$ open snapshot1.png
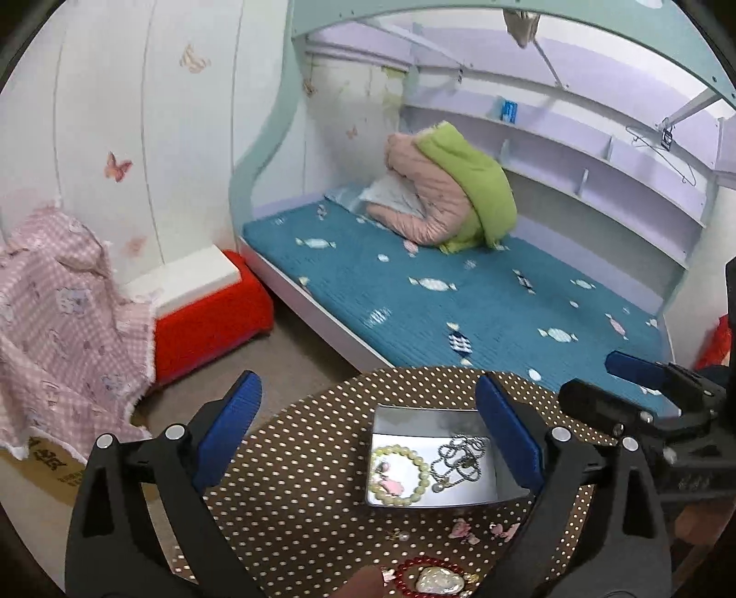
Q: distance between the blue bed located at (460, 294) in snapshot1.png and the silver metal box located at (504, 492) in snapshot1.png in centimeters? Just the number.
81.5
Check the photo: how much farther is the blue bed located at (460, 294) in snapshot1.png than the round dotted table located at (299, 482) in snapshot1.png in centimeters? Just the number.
74.6
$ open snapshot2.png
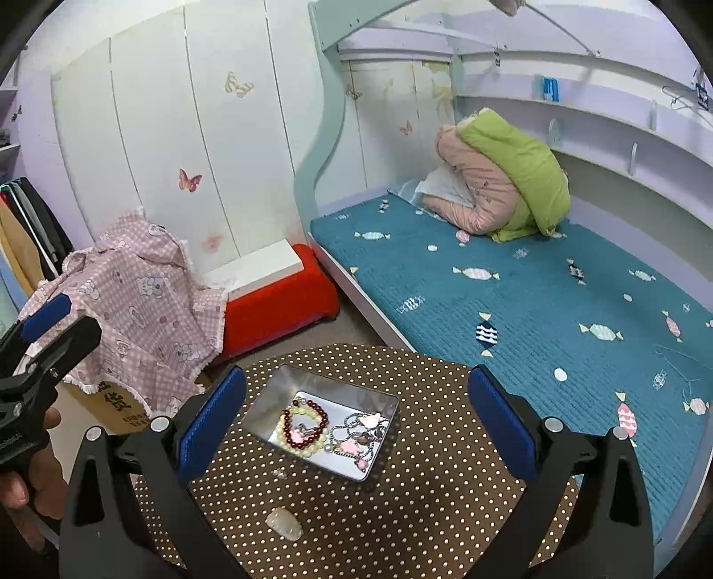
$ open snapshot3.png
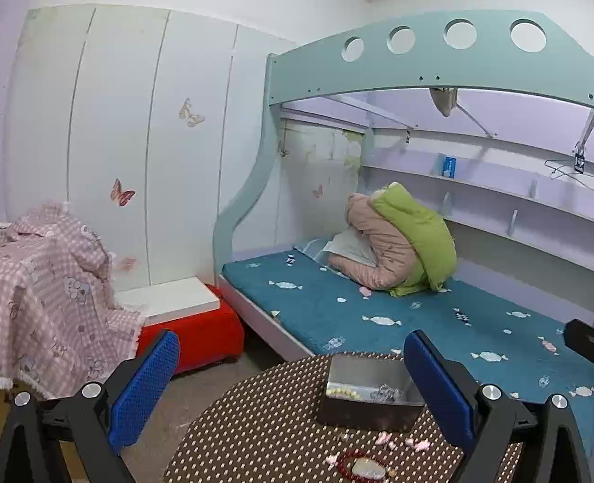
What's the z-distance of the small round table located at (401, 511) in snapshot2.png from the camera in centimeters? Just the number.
20.7
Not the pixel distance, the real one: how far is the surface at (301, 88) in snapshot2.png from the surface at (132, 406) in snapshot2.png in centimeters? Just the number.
155.1
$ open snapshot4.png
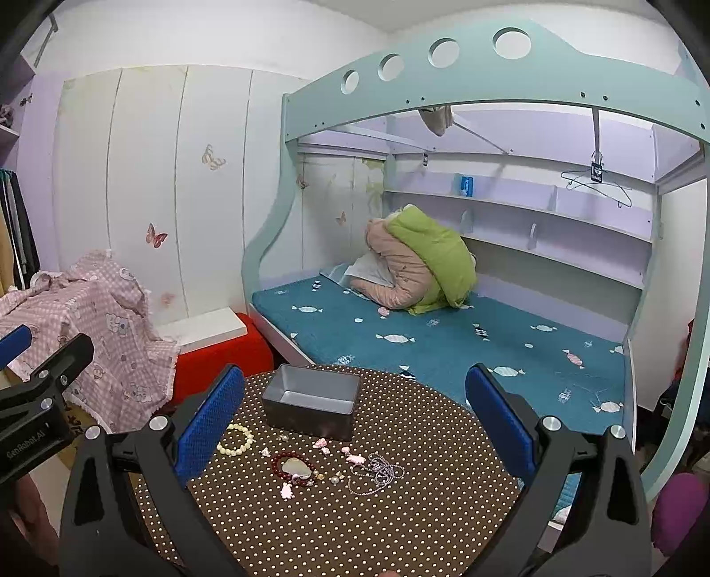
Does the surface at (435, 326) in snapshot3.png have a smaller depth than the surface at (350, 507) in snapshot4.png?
no
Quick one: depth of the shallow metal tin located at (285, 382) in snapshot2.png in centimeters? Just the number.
31.4
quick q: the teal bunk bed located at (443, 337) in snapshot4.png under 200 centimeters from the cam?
yes
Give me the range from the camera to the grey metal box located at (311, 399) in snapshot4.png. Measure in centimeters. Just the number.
46.6
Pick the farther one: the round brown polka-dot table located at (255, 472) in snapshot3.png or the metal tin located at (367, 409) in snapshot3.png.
metal tin
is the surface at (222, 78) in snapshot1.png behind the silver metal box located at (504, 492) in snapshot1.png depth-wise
yes
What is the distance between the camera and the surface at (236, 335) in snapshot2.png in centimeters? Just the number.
118.9
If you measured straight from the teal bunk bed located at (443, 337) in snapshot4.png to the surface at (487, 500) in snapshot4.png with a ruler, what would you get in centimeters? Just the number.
98.4
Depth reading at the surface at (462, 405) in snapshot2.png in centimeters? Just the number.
29.3
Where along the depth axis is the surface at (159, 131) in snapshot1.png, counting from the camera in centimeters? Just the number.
72.3
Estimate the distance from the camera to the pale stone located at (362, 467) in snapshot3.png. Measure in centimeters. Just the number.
26.4
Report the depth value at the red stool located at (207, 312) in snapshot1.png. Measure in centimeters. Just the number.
95.1
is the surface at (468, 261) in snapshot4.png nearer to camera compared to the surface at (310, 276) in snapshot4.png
yes
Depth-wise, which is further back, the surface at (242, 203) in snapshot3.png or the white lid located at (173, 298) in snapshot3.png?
surface at (242, 203) in snapshot3.png
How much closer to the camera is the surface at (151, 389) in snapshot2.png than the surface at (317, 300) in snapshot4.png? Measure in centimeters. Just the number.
93.0
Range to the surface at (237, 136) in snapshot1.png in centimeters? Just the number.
98.9
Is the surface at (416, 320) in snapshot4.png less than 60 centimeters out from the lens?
no
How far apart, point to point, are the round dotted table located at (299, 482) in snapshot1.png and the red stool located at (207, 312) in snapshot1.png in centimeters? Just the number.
91.4
